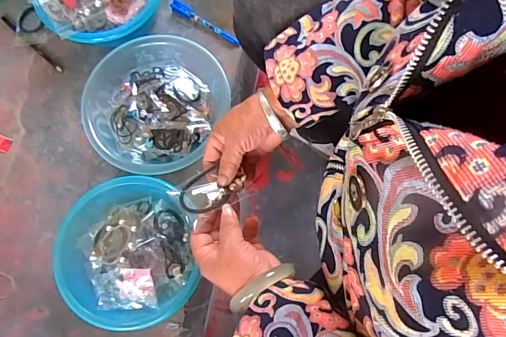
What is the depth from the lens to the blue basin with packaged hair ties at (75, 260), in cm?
61.3
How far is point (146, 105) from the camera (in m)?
0.632
